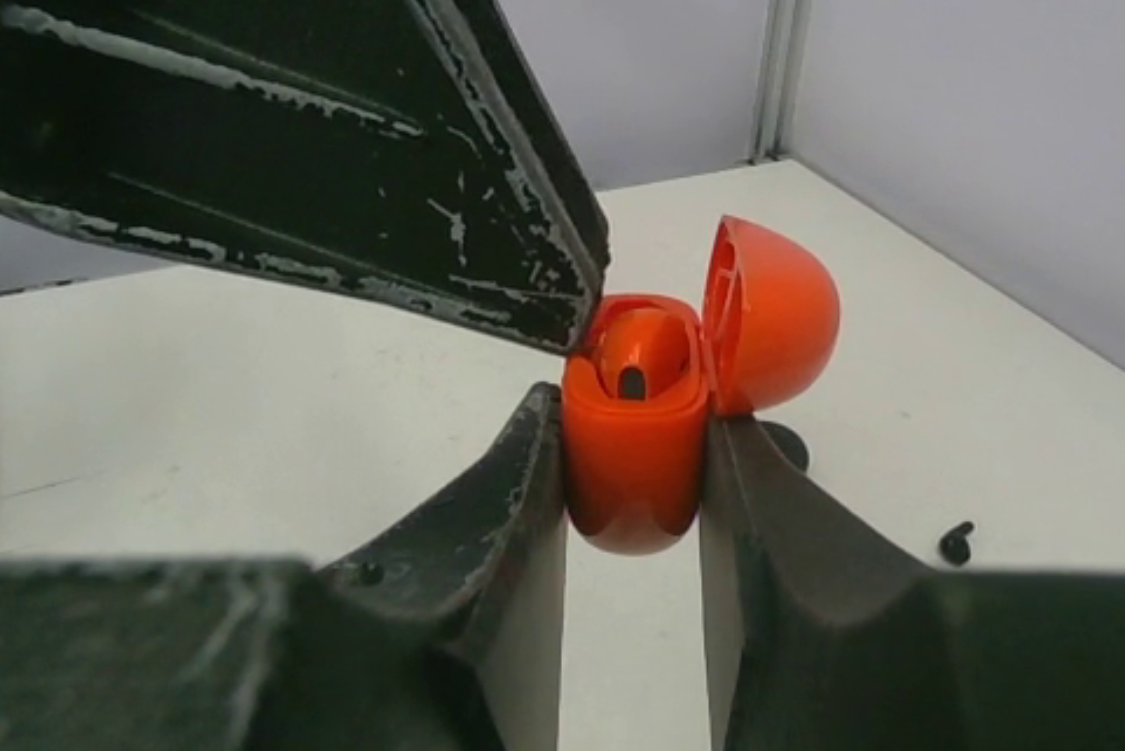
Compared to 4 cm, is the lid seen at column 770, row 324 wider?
no

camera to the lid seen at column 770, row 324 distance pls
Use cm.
The lid seen at column 770, row 324 is at a depth of 11.8 cm.

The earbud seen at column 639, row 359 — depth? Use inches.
The range from the camera to the earbud seen at column 639, row 359 is 5.0 in.

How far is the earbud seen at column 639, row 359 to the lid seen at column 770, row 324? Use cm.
The estimated distance from the lid seen at column 770, row 324 to the earbud seen at column 639, row 359 is 1.9 cm.

